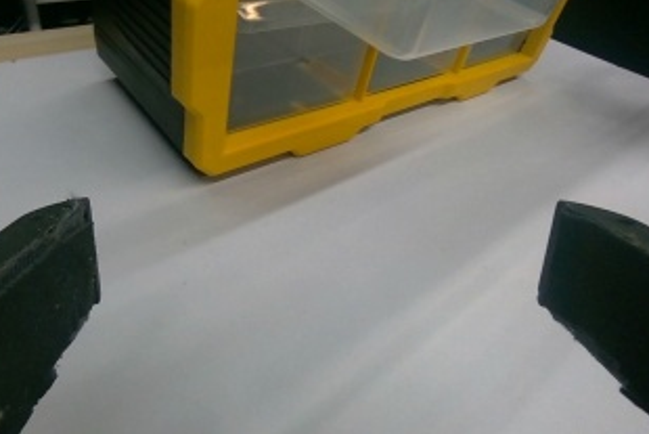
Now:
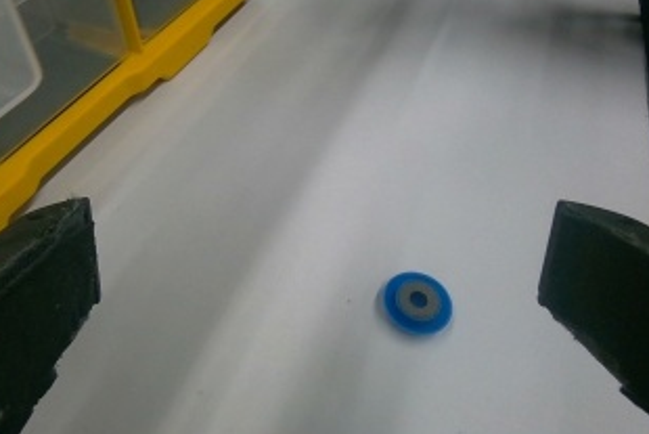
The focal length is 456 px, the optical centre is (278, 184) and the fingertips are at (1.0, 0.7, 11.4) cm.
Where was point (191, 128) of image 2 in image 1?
[475, 134]
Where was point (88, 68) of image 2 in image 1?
[419, 68]
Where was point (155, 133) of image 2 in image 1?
[450, 126]
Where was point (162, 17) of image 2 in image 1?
[477, 58]
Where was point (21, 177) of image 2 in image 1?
[381, 107]
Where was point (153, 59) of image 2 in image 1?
[463, 80]
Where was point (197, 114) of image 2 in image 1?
[480, 128]
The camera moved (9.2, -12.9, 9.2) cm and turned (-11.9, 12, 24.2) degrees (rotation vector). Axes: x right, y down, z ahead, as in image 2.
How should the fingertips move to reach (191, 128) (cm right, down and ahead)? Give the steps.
In image 1: (475, 134)
Lens distortion: small
Corrected for the turn = (475, 134) rotated by (11.9, -12, -24.2) degrees = (324, -15)
Parallax in y = -15 - 128 = -143 px
Pixels from centre = -15 - 184 = -199 px
Depth = (focal length * move down - pixels from centre * move ahead) / parallax = (456 * (-12.9) - (-199) * 9.2) / (-143) = (-5882.4 - (-1830.8)) / (-143) = -4051.6 / (-143) = 28.3 cm
Right of the camera = (x - centre x) * depth / focal length = (191 - 278) * 28.3 / 456 = -5.4 cm
Down from the camera = (y - centre y) * depth / focal length = (128 - 184) * 28.3 / 456 = -3.5 cm
Offset = (right, down, depth) - fingertips = (-5.4, -3.5, 28.3) - (1.0, 0.7, 11.4) = (-6.4, -4.2, 16.9) cm
Would closing now pinch that exact spot? no
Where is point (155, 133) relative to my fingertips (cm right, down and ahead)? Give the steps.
In image 1: (450, 126)
Lens distortion: small
Corrected for the turn = (450, 126) rotated by (11.9, -12, -24.2) degrees = (298, -14)
Parallax in y = -14 - 133 = -147 px
Pixels from centre = -14 - 184 = -198 px
Depth = (focal length * move down - pixels from centre * move ahead) / parallax = (456 * (-12.9) - (-198) * 9.2) / (-147) = (-5882.4 - (-1821.6)) / (-147) = -4060.8 / (-147) = 27.6 cm
Right of the camera = (x - centre x) * depth / focal length = (155 - 278) * 27.6 / 456 = -7.4 cm
Down from the camera = (y - centre y) * depth / focal length = (133 - 184) * 27.6 / 456 = -3.1 cm
Offset = (right, down, depth) - fingertips = (-7.4, -3.1, 27.6) - (1.0, 0.7, 11.4) = (-8.4, -3.8, 16.2) cm
Would closing now pinch that exact spot? no
